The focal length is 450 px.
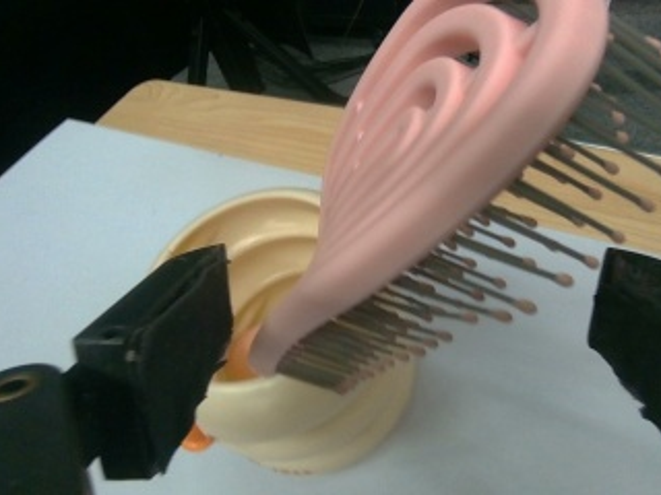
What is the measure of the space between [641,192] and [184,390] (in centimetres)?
30.8

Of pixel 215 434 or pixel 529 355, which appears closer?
pixel 215 434

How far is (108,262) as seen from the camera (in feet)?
1.083

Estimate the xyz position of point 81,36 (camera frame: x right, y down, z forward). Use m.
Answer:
(-0.542, -0.464, 1.021)

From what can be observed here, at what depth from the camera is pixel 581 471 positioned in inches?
7.28

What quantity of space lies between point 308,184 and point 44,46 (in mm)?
925

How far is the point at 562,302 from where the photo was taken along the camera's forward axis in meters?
0.230

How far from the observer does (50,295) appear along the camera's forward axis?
325mm

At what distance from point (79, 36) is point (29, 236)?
2.791ft

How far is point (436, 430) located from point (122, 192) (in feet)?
0.990

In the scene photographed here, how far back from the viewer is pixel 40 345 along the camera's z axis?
301 mm

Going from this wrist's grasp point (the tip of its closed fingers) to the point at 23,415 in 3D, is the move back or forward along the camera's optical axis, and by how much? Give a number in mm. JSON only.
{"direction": "back", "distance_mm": 54}

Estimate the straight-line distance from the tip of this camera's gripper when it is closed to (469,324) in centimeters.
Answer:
13.8

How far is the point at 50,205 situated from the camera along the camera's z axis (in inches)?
15.22

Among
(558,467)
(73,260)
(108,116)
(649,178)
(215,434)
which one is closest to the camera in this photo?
(215,434)

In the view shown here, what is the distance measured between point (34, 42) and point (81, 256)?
2.750 ft

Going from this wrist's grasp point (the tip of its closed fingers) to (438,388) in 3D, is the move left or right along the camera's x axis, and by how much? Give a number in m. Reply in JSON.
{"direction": "right", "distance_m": 0.037}

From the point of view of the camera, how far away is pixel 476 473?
0.195 m

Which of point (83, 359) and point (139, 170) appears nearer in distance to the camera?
point (83, 359)

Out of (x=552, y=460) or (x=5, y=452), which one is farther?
(x=552, y=460)

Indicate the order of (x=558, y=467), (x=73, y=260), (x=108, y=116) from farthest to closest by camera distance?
(x=108, y=116), (x=73, y=260), (x=558, y=467)

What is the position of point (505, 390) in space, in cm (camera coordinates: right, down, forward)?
(8.5, 7.0, 21.2)

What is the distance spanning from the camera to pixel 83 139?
0.437 meters

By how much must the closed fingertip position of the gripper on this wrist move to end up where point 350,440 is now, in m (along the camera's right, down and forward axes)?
(-0.009, 0.072, 0.070)

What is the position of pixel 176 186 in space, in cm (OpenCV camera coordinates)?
(-12.0, -4.8, 36.3)

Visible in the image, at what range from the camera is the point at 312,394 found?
0.143 m

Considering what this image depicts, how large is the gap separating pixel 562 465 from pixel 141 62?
50.44 inches
